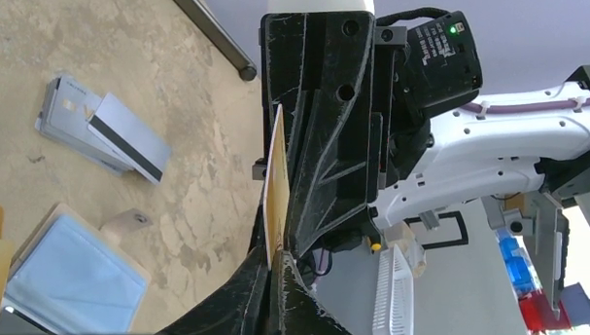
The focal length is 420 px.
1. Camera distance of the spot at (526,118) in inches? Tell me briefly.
15.1 in.
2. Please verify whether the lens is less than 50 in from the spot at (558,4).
yes
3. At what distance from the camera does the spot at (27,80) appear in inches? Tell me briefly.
Maybe 13.5 in.
